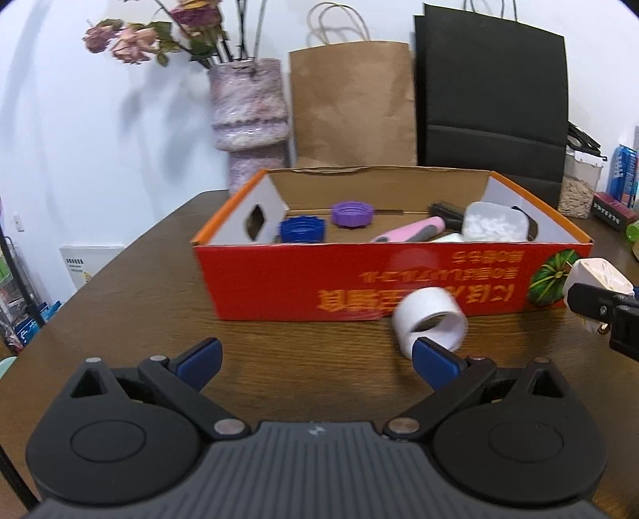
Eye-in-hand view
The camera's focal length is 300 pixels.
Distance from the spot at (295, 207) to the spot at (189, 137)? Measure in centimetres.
~34.7 cm
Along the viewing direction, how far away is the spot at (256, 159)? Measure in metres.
~0.460 m
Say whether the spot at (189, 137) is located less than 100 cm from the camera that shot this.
yes
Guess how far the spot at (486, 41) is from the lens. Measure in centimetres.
~29.5 cm
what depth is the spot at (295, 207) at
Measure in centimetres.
~41.9 cm
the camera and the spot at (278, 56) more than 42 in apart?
no
